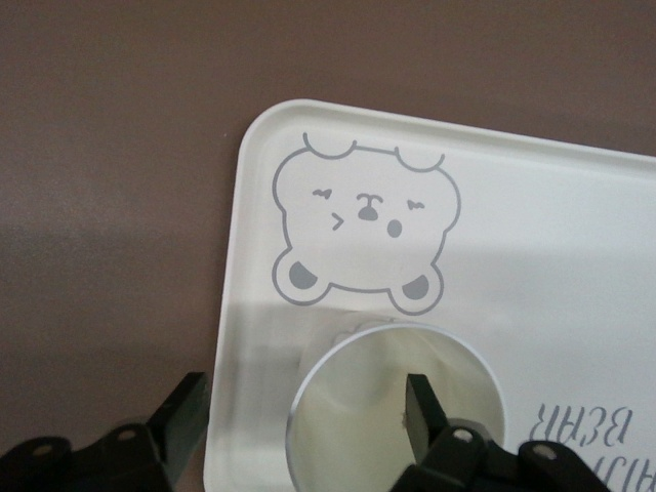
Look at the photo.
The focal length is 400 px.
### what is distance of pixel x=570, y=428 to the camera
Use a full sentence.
The camera sees pixel x=570, y=428 at a depth of 231 millimeters.

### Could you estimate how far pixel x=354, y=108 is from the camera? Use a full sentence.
Seen from the camera, pixel x=354, y=108 lies at a depth of 204 millimeters.

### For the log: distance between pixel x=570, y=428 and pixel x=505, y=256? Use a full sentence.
distance from pixel x=570, y=428 to pixel x=505, y=256 is roughly 109 millimeters

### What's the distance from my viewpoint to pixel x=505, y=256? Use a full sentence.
The camera's distance to pixel x=505, y=256 comes out to 226 millimeters.

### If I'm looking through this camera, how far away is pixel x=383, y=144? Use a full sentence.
The z-distance from the camera to pixel x=383, y=144 is 215 millimeters.

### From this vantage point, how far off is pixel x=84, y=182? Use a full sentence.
Pixel x=84, y=182 lies at roughly 198 millimeters from the camera.

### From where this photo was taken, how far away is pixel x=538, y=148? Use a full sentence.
Pixel x=538, y=148 sits 222 millimeters from the camera.

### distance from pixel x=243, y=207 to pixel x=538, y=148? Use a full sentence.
Pixel x=243, y=207 and pixel x=538, y=148 sit about 166 millimeters from each other.

